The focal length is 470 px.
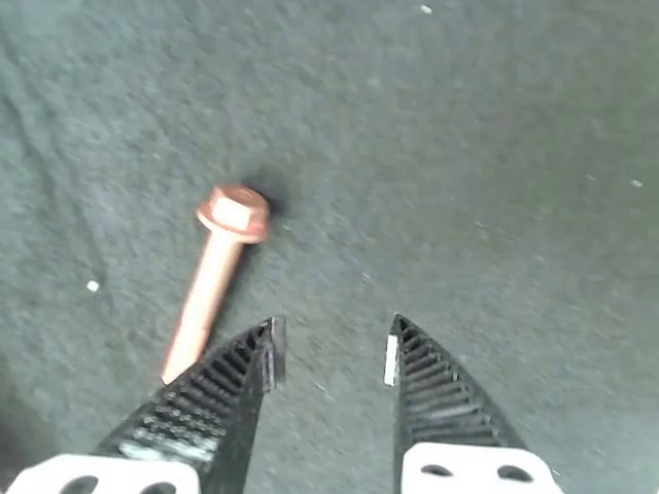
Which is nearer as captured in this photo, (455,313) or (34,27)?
(34,27)

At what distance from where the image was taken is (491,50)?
5.22 inches

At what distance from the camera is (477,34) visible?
0.428ft

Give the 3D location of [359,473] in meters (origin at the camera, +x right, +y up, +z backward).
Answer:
(0.018, -0.106, -0.213)

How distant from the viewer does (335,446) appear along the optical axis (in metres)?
0.204

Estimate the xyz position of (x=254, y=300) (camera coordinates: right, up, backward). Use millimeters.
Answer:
(-23, -21, -168)

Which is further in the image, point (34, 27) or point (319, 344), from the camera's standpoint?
point (319, 344)

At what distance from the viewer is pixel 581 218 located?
0.157 m

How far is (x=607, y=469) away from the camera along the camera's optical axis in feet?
0.713

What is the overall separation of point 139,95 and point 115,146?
0.018 m

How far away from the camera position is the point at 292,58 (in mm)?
132

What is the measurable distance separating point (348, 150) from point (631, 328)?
131mm

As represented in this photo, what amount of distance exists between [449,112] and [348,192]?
39 mm

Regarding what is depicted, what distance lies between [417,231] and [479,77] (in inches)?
2.00

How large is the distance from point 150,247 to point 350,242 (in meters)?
0.067

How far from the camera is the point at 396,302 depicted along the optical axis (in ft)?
0.561

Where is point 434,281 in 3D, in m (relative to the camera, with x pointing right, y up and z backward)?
(0.041, -0.014, -0.167)

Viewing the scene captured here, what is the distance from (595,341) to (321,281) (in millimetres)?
110

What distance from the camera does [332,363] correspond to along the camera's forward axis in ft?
0.601

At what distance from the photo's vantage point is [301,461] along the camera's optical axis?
0.208 metres
